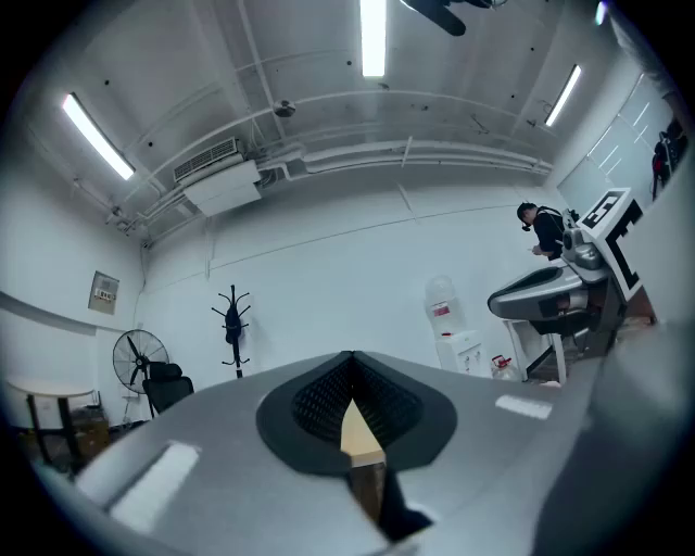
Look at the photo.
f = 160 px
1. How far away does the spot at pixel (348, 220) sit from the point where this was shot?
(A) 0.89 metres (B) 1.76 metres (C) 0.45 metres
B
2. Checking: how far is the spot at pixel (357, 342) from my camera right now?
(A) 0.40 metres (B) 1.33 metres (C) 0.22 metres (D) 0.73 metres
B
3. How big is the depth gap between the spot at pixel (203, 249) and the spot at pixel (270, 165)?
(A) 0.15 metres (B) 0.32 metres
B
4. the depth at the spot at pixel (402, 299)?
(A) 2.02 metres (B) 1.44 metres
B
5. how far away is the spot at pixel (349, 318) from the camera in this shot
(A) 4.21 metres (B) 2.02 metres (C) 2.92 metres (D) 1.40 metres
D
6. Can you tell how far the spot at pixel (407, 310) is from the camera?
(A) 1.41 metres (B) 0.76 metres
A
